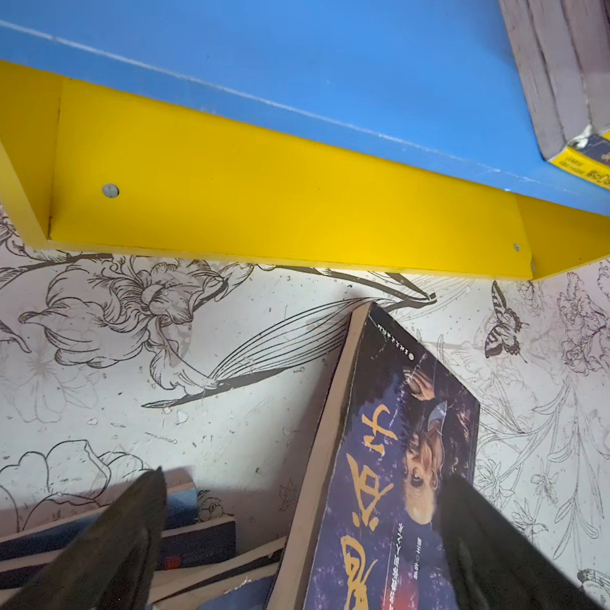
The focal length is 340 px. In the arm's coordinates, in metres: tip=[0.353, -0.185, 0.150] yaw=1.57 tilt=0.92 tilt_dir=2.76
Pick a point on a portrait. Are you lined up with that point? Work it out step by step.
Portrait: pixel (423, 478)
Spot straight below the gripper: (198, 464)
Error right in the image ~ 0.154 m
Error up in the image ~ -0.012 m
Image right, in the arm's axes = (cos(yaw), sin(yaw)) = (cos(1.57), sin(1.57)) = (0.001, 1.000)
Image up, in the arm's axes = (-sin(yaw), cos(yaw)) = (-1.000, 0.001)
Move = error right * image right + error up * image up = 0.154 * (0.001, 1.000) + (-0.012) * (-1.000, 0.001) = (0.012, 0.154) m
New position = tip + move = (0.353, -0.185) + (0.012, 0.154) = (0.365, -0.031) m
Distance to move = sqrt(0.012**2 + 0.154**2) = 0.154 m
Lined up (within 0.02 m)? 0.154 >= 0.02, so no
